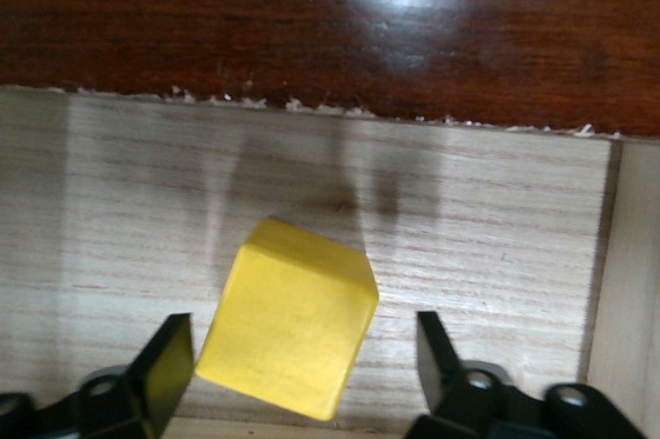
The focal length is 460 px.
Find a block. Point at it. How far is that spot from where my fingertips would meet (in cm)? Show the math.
Where the fingertips would meet: at (303, 326), depth ≈ 16.4 cm
Block: at (290, 318), depth ≈ 15.2 cm
Forward = object depth − fingertip depth = 15.2 − 16.4 = -1.2 cm
Right of the fingertips ≈ -0.4 cm
Down from the fingertips ≈ -0.7 cm
Total distance = √(forward² + right² + down²) = √((-1.2)² + (-0.4)² + (-0.7)²) = 1.4 cm
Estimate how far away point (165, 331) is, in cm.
13.8
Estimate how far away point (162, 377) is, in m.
0.12
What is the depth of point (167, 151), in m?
0.20
